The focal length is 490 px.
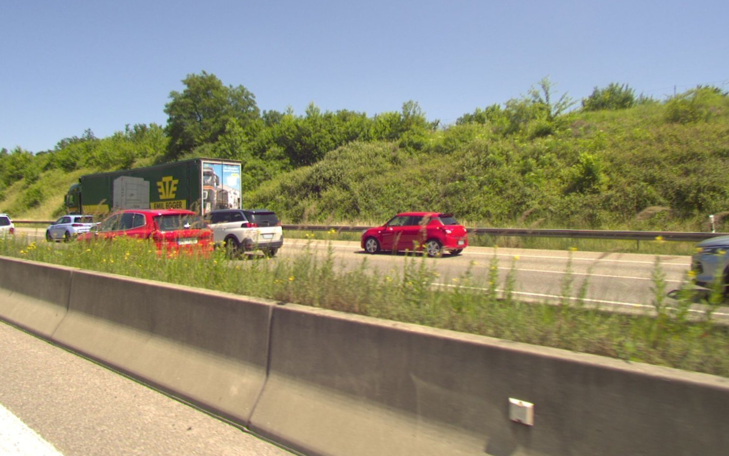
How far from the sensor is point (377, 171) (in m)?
34.0

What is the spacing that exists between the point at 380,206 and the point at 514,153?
8223 mm

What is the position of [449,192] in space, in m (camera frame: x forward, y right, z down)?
(27.46, 4.62, -1.91)

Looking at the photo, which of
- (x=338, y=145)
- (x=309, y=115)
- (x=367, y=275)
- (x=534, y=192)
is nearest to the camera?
(x=367, y=275)

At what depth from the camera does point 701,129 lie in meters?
25.2

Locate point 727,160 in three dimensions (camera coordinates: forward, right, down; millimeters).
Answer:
(22053, 15402, -2813)

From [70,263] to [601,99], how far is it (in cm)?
3641

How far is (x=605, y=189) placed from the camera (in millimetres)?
23357

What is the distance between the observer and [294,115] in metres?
46.0

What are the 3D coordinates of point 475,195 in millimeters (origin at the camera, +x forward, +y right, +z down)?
(26617, 5883, -1709)

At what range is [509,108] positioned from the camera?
33.3m

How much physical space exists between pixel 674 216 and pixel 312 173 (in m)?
26.2

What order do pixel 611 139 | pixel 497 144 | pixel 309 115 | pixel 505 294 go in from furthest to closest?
pixel 309 115, pixel 497 144, pixel 611 139, pixel 505 294

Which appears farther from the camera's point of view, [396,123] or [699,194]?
[396,123]

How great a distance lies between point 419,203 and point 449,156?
19.7 ft

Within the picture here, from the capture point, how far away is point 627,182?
23.4 meters

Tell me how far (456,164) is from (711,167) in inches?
528

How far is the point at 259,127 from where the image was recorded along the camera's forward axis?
167 ft

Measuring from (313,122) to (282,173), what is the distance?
5.01 m

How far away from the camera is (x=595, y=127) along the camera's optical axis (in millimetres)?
30540

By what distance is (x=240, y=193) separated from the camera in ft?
79.9

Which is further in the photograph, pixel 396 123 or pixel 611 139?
pixel 396 123
